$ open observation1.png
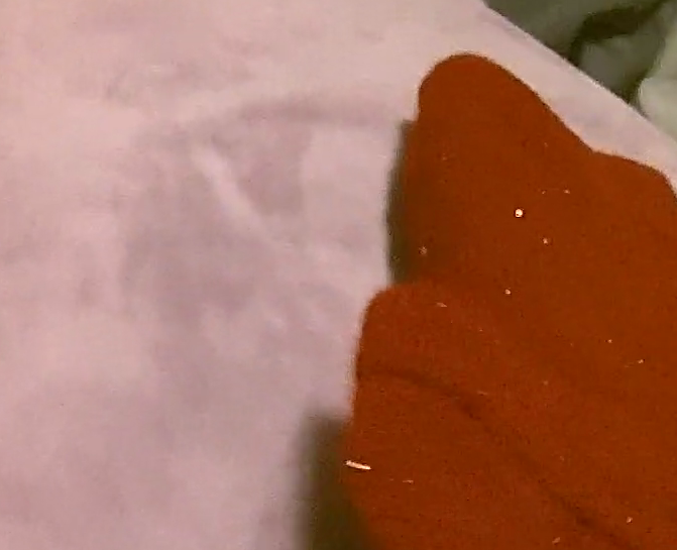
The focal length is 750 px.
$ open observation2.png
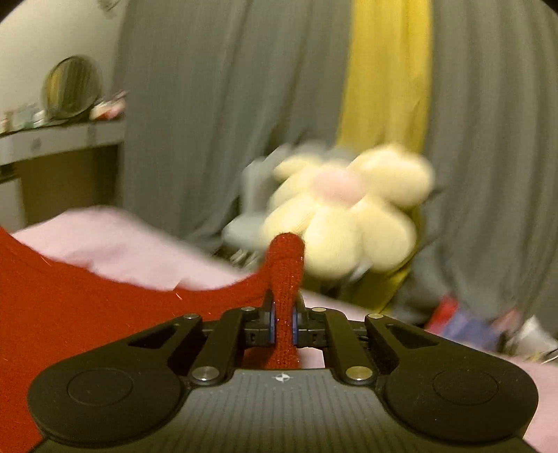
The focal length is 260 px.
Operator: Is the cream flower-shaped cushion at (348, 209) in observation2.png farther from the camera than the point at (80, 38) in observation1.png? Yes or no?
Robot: Yes.
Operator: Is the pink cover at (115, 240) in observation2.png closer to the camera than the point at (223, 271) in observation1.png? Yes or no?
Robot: No.
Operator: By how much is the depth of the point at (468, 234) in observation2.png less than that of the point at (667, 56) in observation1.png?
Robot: 14.4 cm.
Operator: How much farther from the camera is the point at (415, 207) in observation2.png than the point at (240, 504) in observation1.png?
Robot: 56.8 cm.
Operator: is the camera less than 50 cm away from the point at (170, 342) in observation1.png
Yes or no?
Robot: Yes.
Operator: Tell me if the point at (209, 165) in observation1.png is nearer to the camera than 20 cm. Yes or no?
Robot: No.
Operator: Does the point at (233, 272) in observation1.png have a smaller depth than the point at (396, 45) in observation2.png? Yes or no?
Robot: Yes.
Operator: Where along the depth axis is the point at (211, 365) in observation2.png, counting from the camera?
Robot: 6.0 cm.
